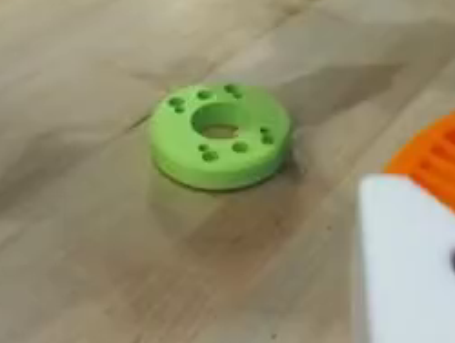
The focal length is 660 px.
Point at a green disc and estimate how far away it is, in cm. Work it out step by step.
Location: (221, 126)
Opposite edges: (151, 136), (288, 136)
Apparent span = 288 - 151 = 137 px
True span ≈ 8.3 cm
Distance from the camera = focal length · true span / apparent span = 660 · 8.3 / 137 = 40.0 cm
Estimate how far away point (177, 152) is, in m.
0.392
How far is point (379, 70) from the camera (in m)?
0.516
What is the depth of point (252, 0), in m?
0.589
